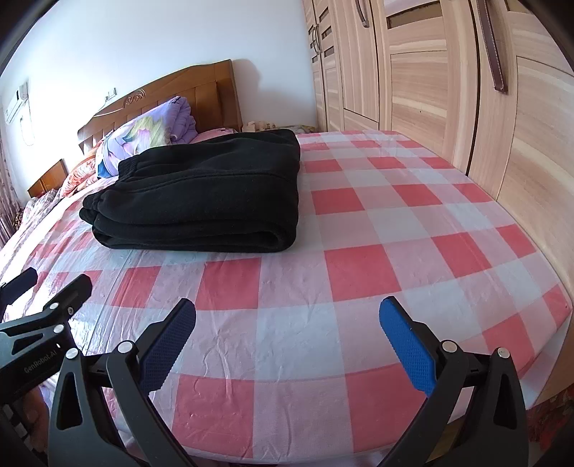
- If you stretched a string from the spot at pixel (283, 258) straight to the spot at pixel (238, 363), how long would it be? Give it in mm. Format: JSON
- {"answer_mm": 102}
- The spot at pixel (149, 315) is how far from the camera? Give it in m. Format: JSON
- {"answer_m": 0.162}
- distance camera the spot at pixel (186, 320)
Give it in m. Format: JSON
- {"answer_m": 0.095}
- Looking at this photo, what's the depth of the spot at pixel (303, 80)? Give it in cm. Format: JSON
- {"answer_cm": 142.0}
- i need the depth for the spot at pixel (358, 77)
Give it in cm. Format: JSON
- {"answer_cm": 63.1}
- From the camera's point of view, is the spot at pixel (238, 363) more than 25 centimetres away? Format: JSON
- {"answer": false}
